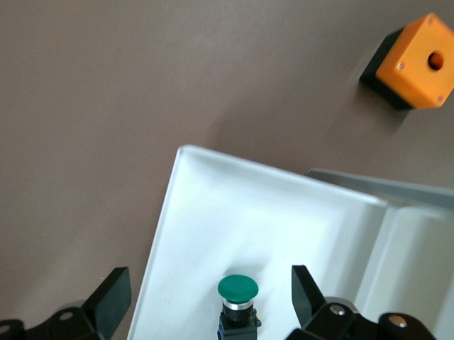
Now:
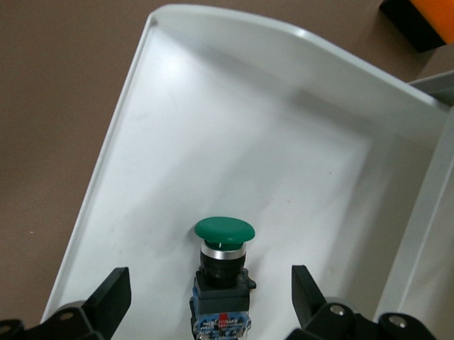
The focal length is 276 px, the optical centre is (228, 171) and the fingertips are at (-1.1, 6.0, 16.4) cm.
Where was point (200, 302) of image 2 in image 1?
[224, 336]
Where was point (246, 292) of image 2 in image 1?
[254, 329]
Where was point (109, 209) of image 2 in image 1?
[161, 275]
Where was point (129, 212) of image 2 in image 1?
[174, 277]
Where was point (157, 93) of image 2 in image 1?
[188, 199]
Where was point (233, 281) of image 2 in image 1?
[245, 321]
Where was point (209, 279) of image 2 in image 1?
[229, 321]
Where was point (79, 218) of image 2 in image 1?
[143, 283]
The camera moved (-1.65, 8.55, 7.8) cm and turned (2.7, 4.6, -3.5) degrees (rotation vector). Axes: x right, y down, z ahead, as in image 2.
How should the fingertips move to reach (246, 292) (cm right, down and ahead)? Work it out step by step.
Same point in image 1: (254, 329)
Lens distortion: small
Without the rotation = (254, 329) rotated by (-2.7, -4.6, 3.5) degrees = (222, 347)
Disparity in y = 347 - 292 = 55 px
Pixels from centre = 347 - 171 = 176 px
Depth = (focal length * move down - pixels from centre * move ahead) / disparity = (276 * 8.55 - 176 * 7.8) / 55 = (2359.8 - 1372.8) / 55 = 987 / 55 = 17.9 cm
Right of the camera = (x - centre x) * depth / focal length = (246 - 228) * 17.9 / 276 = 1.2 cm
Down from the camera = (y - centre y) * depth / focal length = (292 - 171) * 17.9 / 276 = 7.8 cm
From the fingertips = (right, down, depth) - fingertips = (1.2, 7.8, 17.9) - (-1.1, 6.0, 16.4) = (2.3, 1.8, 1.5) cm
Between the fingers? no
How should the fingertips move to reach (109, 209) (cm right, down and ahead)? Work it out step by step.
Same point in image 1: (161, 275)
Lens distortion: small
Without the rotation = (161, 275) rotated by (-2.7, -4.6, 3.5) degrees = (129, 288)
Disparity in y = 288 - 209 = 79 px
Pixels from centre = 288 - 171 = 117 px
Depth = (focal length * move down - pixels from centre * move ahead) / disparity = (276 * 8.55 - 117 * 7.8) / 79 = (2359.8 - 912.6) / 79 = 1447.2 / 79 = 18.3 cm
Right of the camera = (x - centre x) * depth / focal length = (109 - 228) * 18.3 / 276 = -7.9 cm
Down from the camera = (y - centre y) * depth / focal length = (209 - 171) * 18.3 / 276 = 2.5 cm
From the fingertips = (right, down, depth) - fingertips = (-7.9, 2.5, 18.3) - (-1.1, 6.0, 16.4) = (-6.8, -3.5, 1.9) cm
Between the fingers? no
